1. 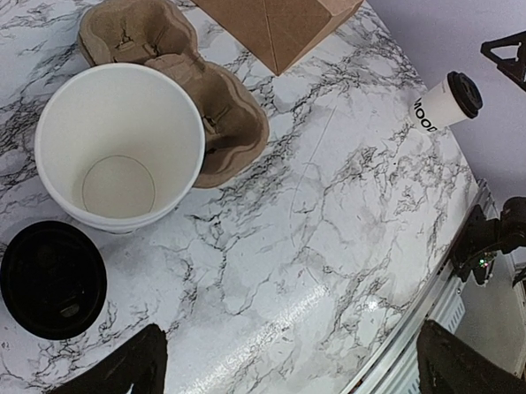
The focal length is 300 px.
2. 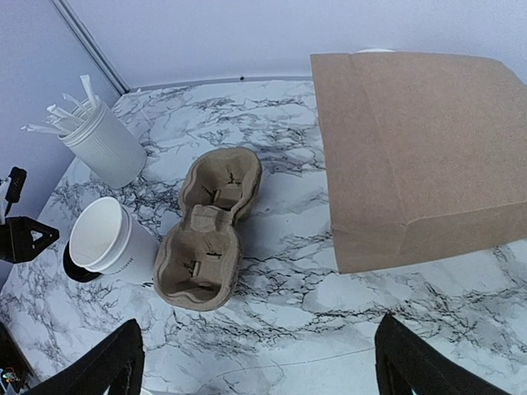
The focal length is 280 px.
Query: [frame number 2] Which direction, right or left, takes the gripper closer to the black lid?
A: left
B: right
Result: A
